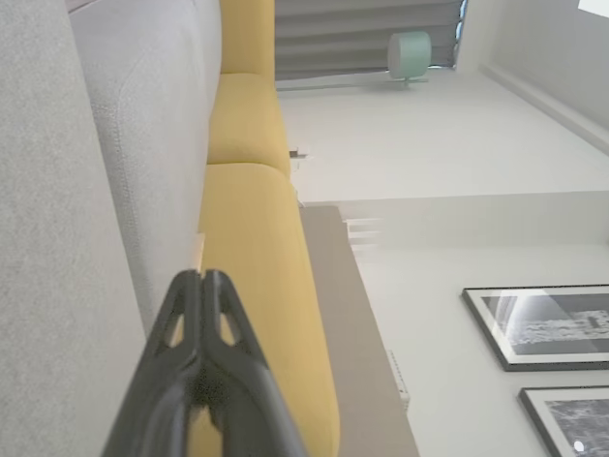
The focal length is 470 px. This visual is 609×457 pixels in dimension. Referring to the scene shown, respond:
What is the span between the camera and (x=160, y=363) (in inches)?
2.89

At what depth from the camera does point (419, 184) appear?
2.333 metres

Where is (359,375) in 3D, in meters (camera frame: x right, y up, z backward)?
(0.149, -0.412, -1.374)

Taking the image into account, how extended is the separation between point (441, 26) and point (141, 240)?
3693mm

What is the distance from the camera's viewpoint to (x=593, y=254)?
2.422m

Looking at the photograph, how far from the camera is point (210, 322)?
8.4cm

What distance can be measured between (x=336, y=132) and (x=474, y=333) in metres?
1.420

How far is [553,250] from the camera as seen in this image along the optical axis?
95.70 inches

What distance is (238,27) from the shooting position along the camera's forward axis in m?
2.703

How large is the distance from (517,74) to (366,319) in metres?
2.774

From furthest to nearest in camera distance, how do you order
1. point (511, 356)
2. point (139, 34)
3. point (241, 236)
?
point (511, 356) > point (241, 236) > point (139, 34)

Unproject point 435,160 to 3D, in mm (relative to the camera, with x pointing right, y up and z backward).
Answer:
(631, 339, -2560)

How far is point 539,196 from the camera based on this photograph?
230.3 cm

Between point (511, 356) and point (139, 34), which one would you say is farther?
point (511, 356)

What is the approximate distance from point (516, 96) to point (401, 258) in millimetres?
1765

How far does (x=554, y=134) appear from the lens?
2884mm

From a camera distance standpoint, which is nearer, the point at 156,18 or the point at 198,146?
the point at 156,18

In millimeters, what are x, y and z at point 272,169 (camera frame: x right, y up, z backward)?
(-122, 217, -1770)

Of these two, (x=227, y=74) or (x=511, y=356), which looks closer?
(x=511, y=356)

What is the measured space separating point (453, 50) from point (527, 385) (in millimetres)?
2904

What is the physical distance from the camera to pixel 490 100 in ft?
11.106

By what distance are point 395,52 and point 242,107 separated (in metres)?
1.546

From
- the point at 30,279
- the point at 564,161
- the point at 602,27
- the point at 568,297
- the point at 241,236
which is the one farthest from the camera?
the point at 602,27
